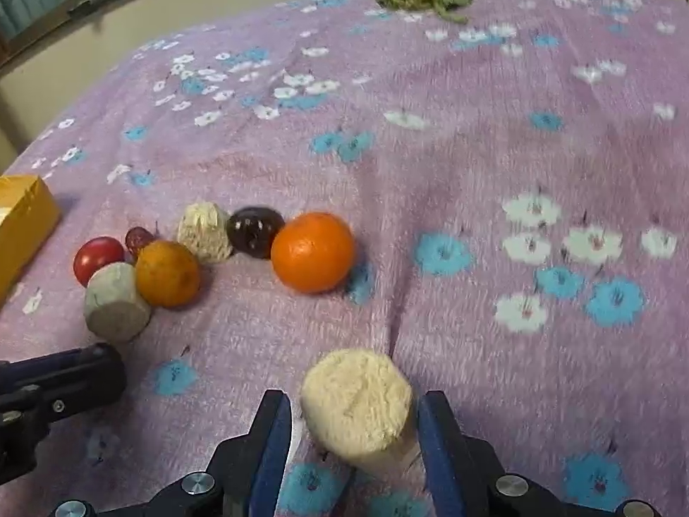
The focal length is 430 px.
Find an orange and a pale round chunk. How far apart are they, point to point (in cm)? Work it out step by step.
Orange: at (315, 247), depth ≈ 16.6 cm
Pale round chunk: at (115, 311), depth ≈ 17.6 cm
Difference across the image ≈ 9.7 cm
Depth difference = 17.6 - 16.6 = 1.0 cm
Straight-line distance = sqrt(difference across the image^2 + depth difference^2) = sqrt(9.7^2 + 1.0^2) = 9.8 cm
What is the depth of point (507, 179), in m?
0.205
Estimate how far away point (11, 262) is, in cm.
24.9
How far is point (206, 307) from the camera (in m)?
0.193
